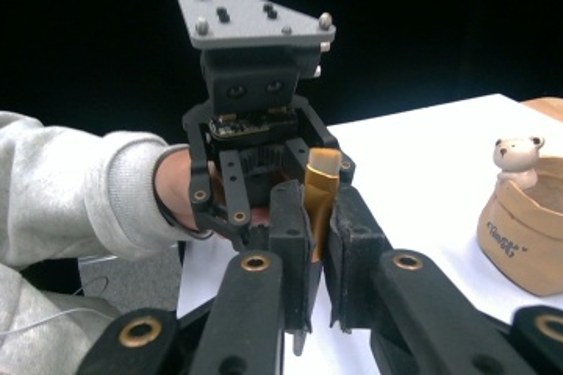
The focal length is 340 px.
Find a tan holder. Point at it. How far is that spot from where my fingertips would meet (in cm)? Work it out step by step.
Where the fingertips would meet: pixel (309, 207), depth: about 11.2 cm
Tan holder: pixel (546, 222), depth: about 21.8 cm
Forward = object depth - fingertip depth = 21.8 - 11.2 = 10.6 cm
Right of the fingertips: about 16.2 cm
Down from the fingertips: about 1.6 cm
Distance = sqrt(forward^2 + right^2 + down^2) = sqrt(10.6^2 + 16.2^2 + 1.6^2) = 19.4 cm
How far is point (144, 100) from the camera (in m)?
0.992
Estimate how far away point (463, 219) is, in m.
0.327
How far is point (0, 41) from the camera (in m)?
0.858
